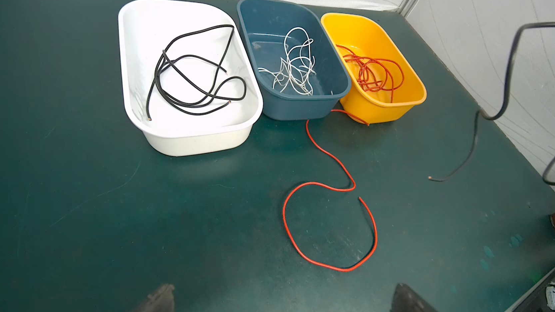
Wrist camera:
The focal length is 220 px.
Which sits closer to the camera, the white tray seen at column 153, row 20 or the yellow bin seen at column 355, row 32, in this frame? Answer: The white tray
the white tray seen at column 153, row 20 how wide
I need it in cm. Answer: 16.5 centimeters
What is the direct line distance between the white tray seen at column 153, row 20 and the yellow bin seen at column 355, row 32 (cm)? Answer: 42.1 centimeters
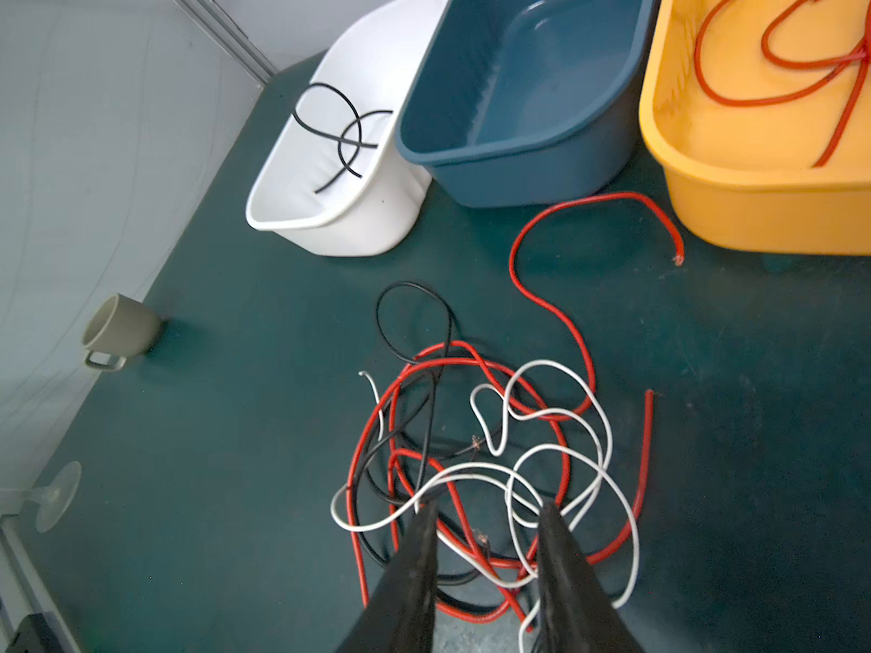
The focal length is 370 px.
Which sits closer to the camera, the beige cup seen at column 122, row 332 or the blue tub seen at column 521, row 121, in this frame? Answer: The blue tub
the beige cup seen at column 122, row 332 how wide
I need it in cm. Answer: 7.2 centimeters
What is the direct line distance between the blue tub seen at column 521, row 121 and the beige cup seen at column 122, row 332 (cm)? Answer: 49.7 centimeters
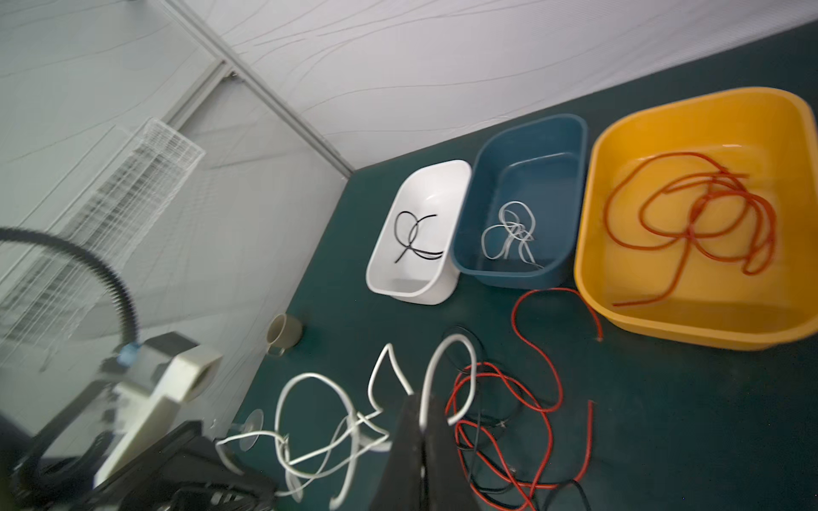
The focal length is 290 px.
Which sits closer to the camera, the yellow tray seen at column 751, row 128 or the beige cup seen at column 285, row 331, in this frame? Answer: The yellow tray
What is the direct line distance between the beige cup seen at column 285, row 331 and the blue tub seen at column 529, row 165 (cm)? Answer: 56.8 centimeters
